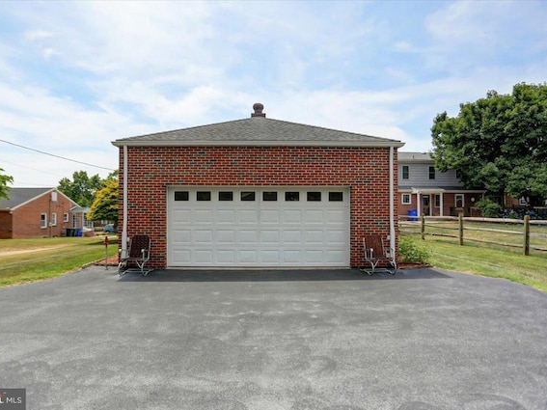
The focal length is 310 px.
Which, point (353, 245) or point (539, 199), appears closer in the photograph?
point (353, 245)

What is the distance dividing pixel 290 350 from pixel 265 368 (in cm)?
49

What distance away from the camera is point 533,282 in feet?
22.9

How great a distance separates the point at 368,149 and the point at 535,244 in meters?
8.42

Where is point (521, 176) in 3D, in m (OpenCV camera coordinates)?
(18.39, -2.15, 23.21)

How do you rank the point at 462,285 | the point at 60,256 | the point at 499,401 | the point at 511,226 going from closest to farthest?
the point at 499,401
the point at 462,285
the point at 60,256
the point at 511,226

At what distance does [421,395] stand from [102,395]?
2.96 meters

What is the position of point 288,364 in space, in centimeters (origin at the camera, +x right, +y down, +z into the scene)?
(17, 176, 341)

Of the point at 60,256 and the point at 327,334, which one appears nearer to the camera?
the point at 327,334

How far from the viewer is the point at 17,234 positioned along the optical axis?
2791 centimetres

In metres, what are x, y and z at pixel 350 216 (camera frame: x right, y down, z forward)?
(2.14, 0.32, 8.62)

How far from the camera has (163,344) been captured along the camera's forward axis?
390 centimetres

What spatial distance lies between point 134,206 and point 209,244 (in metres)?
2.31

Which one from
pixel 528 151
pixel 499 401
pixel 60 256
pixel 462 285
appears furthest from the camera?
pixel 528 151

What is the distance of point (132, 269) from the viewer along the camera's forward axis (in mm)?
8341

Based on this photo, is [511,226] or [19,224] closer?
[511,226]

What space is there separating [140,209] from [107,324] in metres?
4.36

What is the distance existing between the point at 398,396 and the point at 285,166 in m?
6.36

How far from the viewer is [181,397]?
2.82 metres

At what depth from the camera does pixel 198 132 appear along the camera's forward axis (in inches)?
364

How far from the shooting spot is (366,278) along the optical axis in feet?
24.8

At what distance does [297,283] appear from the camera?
7.09 meters

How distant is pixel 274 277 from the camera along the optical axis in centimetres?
765
